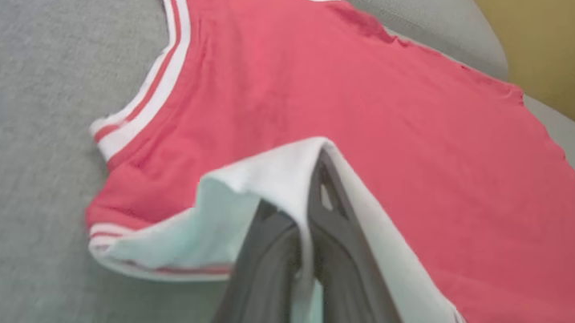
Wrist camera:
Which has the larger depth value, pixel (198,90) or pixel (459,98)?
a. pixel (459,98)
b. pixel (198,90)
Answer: a.
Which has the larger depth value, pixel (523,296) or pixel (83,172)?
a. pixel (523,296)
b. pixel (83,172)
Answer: a.
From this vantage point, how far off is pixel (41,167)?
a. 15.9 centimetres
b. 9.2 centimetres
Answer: a.
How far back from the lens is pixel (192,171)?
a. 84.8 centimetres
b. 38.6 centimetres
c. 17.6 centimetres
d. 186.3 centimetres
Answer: c.
